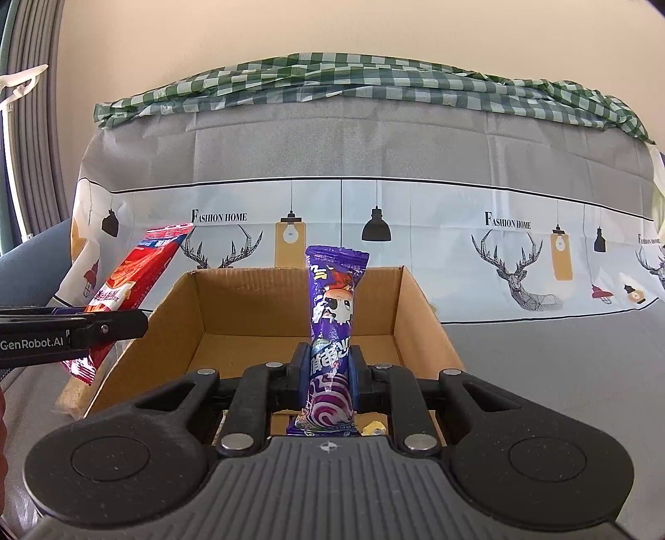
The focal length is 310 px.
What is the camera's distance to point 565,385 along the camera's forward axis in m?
0.323

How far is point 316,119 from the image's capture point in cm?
56.3

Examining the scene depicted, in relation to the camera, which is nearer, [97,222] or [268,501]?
[268,501]

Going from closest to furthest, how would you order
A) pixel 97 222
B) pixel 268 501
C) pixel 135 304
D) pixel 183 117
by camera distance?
1. pixel 268 501
2. pixel 135 304
3. pixel 97 222
4. pixel 183 117

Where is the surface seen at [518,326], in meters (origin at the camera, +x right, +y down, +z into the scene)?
(0.322, 0.081, 0.457)

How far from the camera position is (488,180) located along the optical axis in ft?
1.884

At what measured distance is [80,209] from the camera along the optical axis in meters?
0.450

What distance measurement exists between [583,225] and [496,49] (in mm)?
536

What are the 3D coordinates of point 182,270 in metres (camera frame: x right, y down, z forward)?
(-0.308, -0.018, 0.598)

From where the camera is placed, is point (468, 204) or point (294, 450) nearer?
point (294, 450)

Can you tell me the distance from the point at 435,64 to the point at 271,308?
0.726 metres

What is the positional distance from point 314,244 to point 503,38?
31.84 inches

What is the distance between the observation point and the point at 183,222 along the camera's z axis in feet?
1.995

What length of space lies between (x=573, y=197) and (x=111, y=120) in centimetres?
111.9

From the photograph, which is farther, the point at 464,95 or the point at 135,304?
the point at 464,95

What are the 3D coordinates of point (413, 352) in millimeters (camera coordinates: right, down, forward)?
(92, 81, 327)

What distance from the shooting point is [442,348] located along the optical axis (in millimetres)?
253

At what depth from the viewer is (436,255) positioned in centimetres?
59.1

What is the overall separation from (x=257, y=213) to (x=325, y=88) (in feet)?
0.959

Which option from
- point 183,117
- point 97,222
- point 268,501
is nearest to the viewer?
point 268,501

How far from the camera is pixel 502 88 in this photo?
53.0 cm

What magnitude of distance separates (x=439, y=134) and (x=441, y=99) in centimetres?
8.0

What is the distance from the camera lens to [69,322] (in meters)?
0.113
